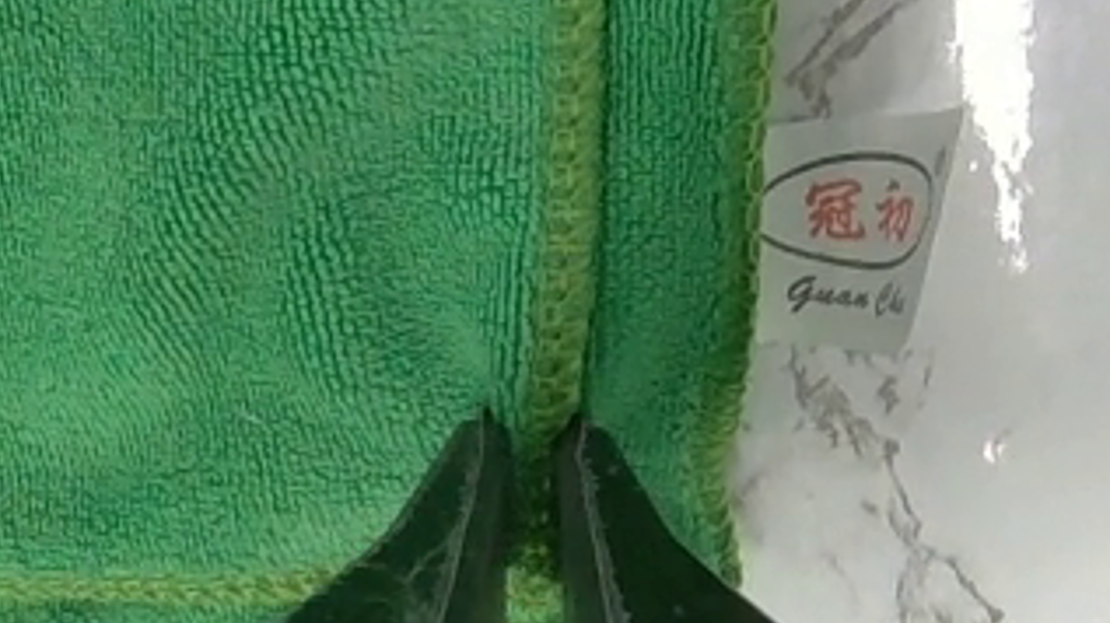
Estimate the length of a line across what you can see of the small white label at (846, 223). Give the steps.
Actual span: about 1.8 cm
Edges: (760, 215), (934, 233)
Span in the image = sqrt((934 - 760)^2 + (233 - 215)^2) = 175 px
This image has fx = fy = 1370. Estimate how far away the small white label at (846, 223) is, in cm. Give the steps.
Depth = focal length * actual span / span in the image = 1370 * 1.8 / 175 = 14.1 cm
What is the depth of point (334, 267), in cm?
14.4
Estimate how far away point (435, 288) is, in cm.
14.3
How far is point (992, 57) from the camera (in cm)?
13.4
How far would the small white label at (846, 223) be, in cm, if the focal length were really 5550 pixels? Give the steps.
Depth = focal length * actual span / span in the image = 5550 * 1.8 / 175 = 57.1 cm
